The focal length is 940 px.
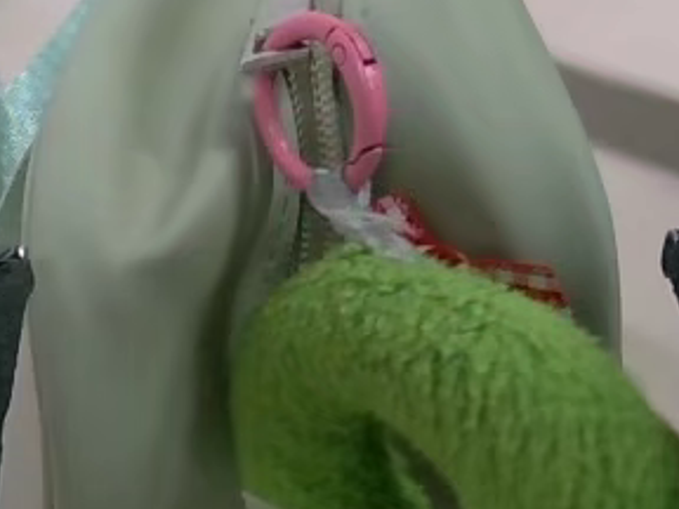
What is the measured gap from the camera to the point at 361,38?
0.14 meters

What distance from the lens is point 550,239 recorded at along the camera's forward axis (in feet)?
0.41

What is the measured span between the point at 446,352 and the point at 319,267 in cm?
2.1

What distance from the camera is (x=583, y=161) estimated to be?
5.13 inches

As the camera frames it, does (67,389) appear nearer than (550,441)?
No

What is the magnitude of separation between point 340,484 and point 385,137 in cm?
5.5

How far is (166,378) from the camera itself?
120mm

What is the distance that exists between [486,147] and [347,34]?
2.6cm

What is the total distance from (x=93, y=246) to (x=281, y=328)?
0.03 m

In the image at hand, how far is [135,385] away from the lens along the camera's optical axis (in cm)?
11.5

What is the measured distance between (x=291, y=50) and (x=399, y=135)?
0.02 meters

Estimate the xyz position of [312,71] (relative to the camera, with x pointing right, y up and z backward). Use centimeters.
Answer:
(-0.4, 2.7, -13.6)

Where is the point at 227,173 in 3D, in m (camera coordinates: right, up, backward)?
(-0.016, 0.012, -0.131)

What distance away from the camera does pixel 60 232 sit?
4.35 inches

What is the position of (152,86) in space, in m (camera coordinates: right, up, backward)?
(-0.027, 0.024, -0.130)

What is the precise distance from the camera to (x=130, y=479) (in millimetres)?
117

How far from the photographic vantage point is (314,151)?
0.14 meters

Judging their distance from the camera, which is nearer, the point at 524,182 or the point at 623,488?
the point at 623,488

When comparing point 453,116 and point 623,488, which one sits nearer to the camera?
point 623,488

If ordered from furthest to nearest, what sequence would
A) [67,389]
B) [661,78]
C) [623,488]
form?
[661,78]
[67,389]
[623,488]

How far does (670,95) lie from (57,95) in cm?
37.9

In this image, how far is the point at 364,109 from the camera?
131mm

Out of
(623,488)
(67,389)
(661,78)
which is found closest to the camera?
(623,488)
